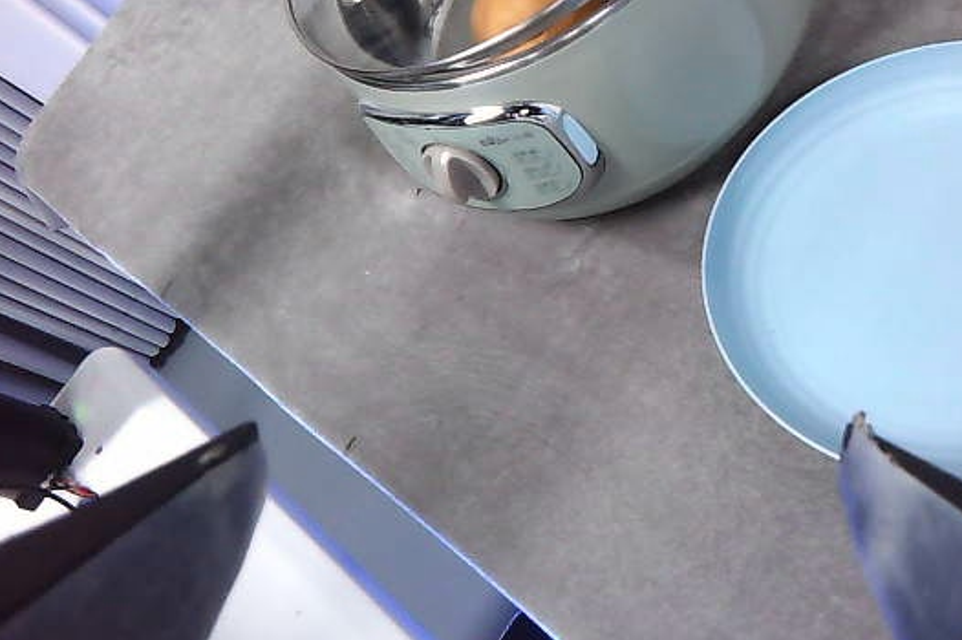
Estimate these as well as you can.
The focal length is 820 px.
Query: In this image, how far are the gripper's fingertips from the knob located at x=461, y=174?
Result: Looks like 10 inches.
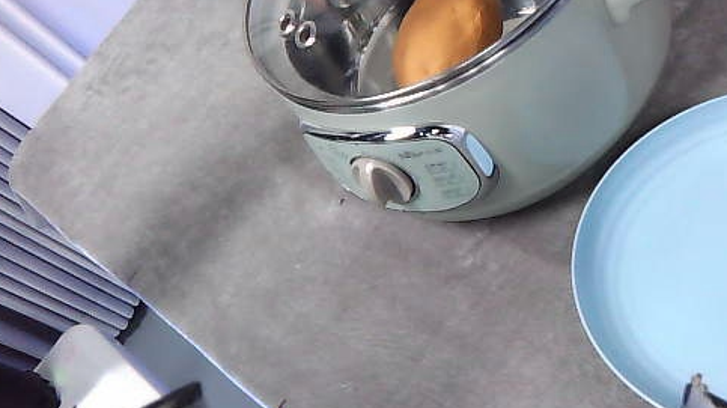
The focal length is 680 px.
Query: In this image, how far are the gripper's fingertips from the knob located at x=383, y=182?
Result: Looks like 10 inches.
